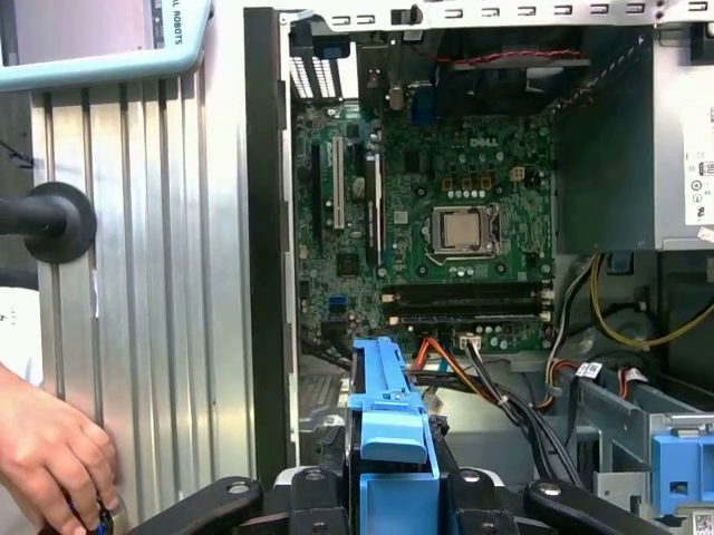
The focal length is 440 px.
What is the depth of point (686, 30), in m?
0.275
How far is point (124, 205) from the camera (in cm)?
44.7
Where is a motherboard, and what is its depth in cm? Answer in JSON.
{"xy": [425, 229], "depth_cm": 41.7}
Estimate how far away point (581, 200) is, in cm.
37.9
